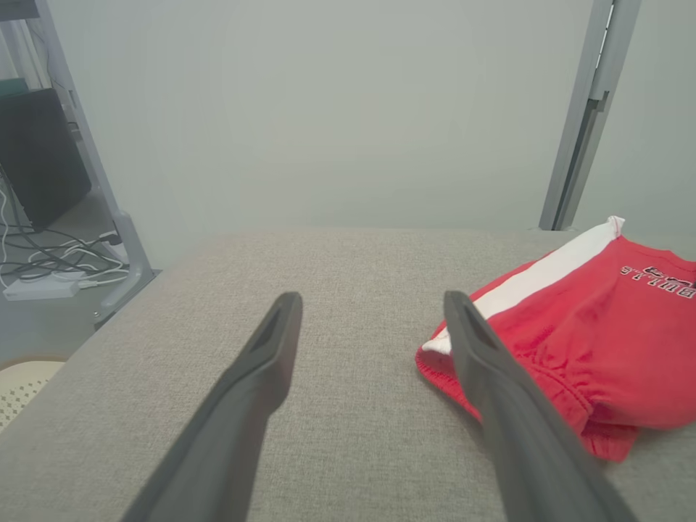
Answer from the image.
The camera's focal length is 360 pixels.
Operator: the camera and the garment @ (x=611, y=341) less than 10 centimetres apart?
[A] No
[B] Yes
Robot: [A] No
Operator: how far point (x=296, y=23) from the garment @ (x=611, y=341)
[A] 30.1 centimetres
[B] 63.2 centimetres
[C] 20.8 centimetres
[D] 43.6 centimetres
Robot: [B] 63.2 centimetres
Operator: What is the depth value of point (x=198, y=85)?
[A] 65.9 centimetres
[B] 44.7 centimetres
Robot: [A] 65.9 centimetres
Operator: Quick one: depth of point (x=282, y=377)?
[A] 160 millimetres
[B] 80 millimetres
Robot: [B] 80 millimetres
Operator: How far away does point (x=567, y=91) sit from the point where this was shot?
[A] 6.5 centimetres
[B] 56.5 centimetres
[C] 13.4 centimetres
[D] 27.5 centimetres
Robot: [B] 56.5 centimetres
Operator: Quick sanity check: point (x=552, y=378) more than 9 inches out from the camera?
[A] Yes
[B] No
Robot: [B] No
